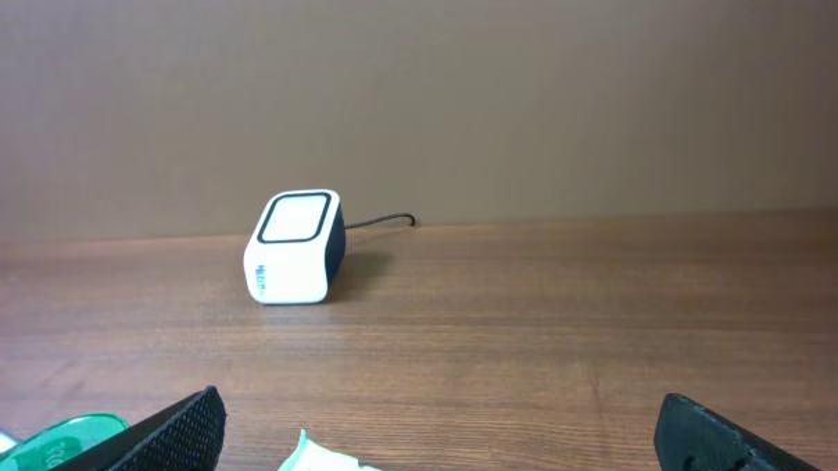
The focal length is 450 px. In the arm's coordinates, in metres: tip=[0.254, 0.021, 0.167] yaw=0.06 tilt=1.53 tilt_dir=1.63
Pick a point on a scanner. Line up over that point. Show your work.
Scanner: pixel (296, 249)
Going straight down, the gripper lands: below the picture
Error right in the picture: about -0.163 m
Error up in the picture: about 0.348 m
Picture right, in the arm's axes = (cos(yaw), sin(yaw)) = (cos(0.06), sin(0.06)) = (0.998, 0.060)
Picture up, in the arm's axes = (-sin(yaw), cos(yaw)) = (-0.060, 0.998)
Move = error right * picture right + error up * picture up = -0.163 * (0.998, 0.060) + 0.348 * (-0.060, 0.998) = (-0.184, 0.338) m
Goal = tip + move = (0.254, 0.021) + (-0.184, 0.338) = (0.070, 0.359) m
Length of the move = sqrt((-0.184)^2 + 0.338^2) = 0.385 m
Lined up to begin with (within 0.02 m)? 0.385 >= 0.02, so no
